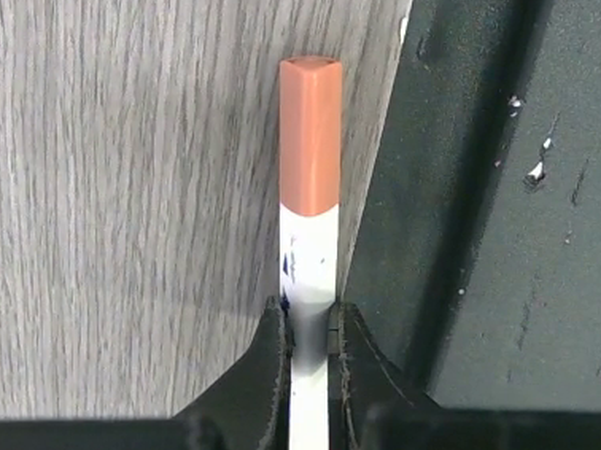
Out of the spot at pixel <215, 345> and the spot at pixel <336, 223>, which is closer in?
spot at pixel <336, 223>
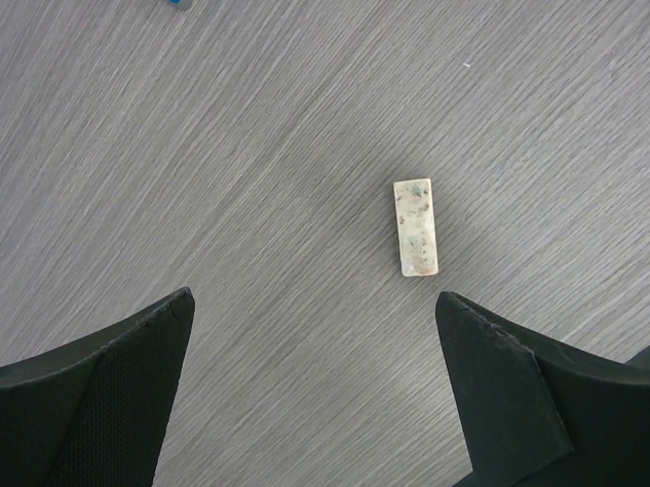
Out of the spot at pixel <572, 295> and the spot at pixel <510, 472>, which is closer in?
spot at pixel <510, 472>
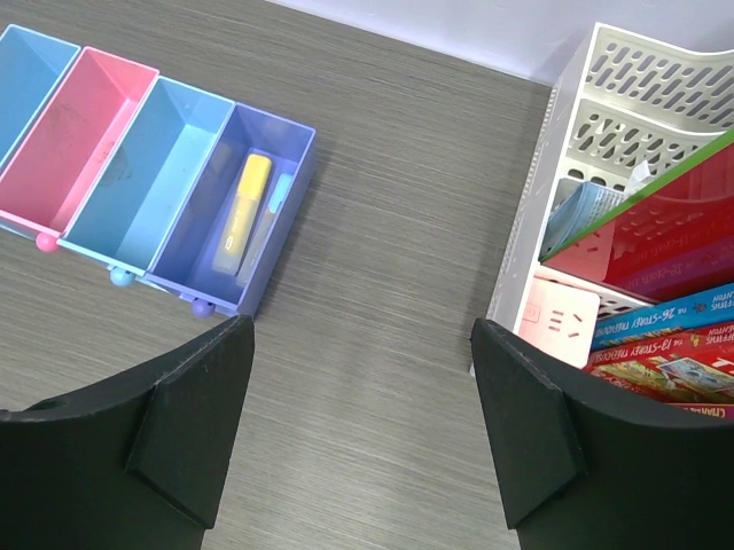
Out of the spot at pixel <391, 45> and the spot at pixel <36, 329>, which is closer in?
spot at pixel <36, 329>
